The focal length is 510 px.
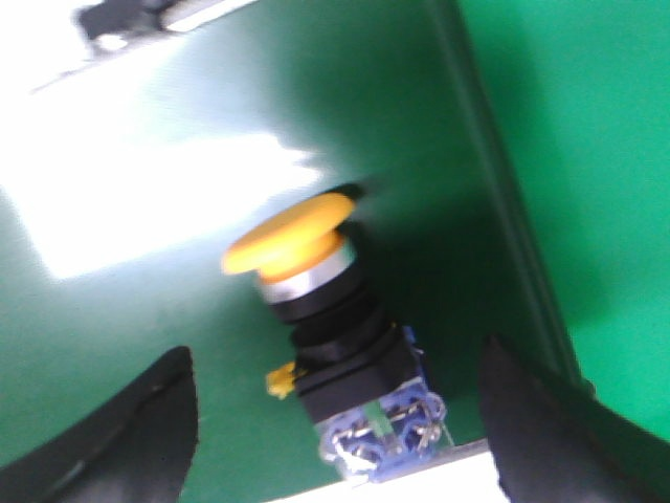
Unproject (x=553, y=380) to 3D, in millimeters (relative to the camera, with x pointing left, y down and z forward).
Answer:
(-39, 25, 91)

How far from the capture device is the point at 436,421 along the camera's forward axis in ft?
0.53

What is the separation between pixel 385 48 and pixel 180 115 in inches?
2.48

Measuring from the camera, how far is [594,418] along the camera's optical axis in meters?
0.08

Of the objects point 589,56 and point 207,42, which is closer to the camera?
point 207,42

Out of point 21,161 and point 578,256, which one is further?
point 578,256

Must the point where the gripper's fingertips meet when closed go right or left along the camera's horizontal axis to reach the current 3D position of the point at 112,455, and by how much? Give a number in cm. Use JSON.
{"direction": "left", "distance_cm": 3.4}

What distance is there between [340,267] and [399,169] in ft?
0.11

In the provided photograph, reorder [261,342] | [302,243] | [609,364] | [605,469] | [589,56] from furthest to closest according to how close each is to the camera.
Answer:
[609,364], [589,56], [261,342], [302,243], [605,469]

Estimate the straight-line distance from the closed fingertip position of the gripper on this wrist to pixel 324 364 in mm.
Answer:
36

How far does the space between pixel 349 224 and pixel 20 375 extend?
0.396 feet

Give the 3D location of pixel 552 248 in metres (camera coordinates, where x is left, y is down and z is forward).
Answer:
(-0.096, 0.004, 0.227)

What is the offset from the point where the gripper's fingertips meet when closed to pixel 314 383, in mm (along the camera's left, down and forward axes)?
(8, 10, 35)

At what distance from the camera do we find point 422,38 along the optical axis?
14.7cm

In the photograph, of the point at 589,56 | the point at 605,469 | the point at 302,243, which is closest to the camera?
the point at 605,469

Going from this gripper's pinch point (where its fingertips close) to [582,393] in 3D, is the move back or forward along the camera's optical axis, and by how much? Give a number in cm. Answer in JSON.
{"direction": "back", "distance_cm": 2.9}

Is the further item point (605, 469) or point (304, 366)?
point (304, 366)

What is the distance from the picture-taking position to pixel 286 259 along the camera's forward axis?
0.15 metres

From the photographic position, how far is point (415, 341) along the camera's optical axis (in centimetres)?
16.4

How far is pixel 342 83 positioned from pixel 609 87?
0.426ft

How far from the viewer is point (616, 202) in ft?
0.73

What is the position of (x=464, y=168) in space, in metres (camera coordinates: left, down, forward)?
(-0.039, -0.021, 0.153)

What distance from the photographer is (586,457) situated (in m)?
0.07

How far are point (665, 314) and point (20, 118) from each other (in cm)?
26.1

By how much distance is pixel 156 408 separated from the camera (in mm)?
90

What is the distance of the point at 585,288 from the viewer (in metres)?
0.23

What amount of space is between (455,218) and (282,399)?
0.268ft
